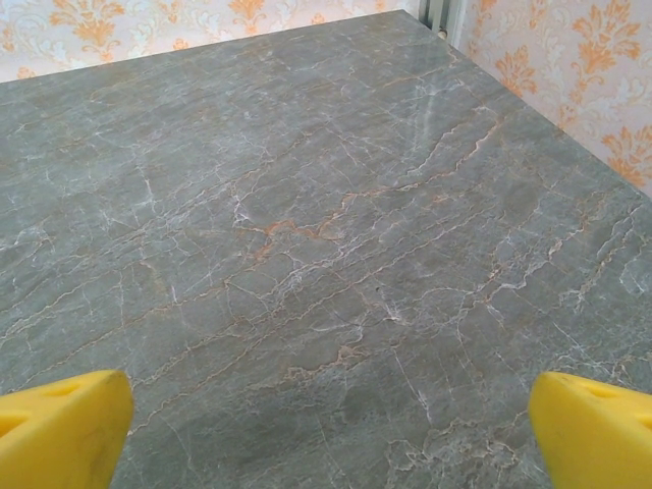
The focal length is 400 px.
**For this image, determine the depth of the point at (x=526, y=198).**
~228 mm.

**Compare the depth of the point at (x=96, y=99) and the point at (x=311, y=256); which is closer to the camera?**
The point at (x=311, y=256).

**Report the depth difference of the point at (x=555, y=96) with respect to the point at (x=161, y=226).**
~116 mm.

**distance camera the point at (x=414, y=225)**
~218 mm.

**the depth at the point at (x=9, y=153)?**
~278 mm.

